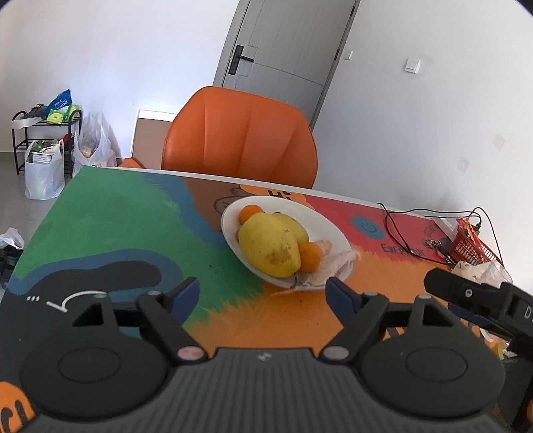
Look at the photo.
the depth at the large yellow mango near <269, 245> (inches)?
approx. 10.3 in

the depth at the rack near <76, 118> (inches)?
approx. 51.1 in

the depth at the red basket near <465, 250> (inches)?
approx. 21.1 in

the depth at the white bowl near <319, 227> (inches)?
approx. 16.4 in

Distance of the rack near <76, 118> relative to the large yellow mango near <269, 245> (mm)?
approx. 1880 mm

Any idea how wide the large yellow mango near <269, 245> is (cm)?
approx. 7.9 cm

